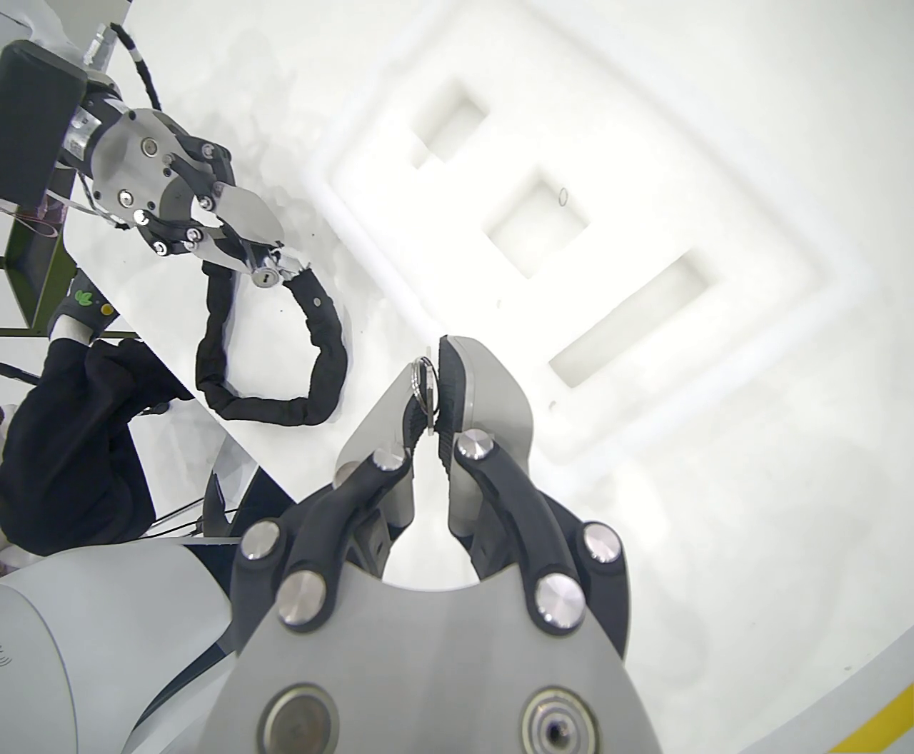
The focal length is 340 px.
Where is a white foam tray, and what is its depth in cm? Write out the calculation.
Position in the image: (534, 189)
Edge pixels: (419, 333), (704, 102)
Size in the image = sqrt((704 - 419)^2 + (333 - 102)^2) = 367 px
Physical size: about 21.3 cm
Distance = focal length * physical size / size in the image = 340 * 21.3 / 367 = 19.7 cm
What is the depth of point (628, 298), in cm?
19.9
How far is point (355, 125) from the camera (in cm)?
24.2
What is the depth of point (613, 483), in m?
0.230
